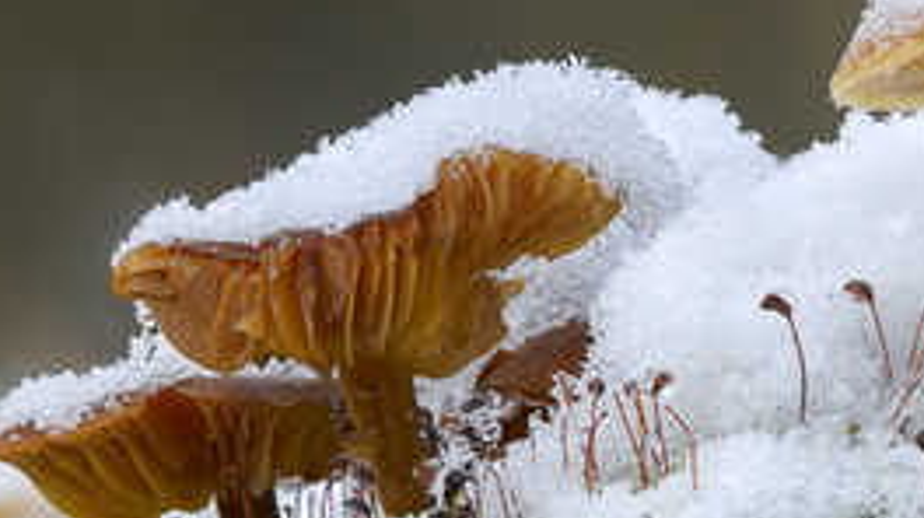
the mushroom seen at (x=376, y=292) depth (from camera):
0.151 metres.
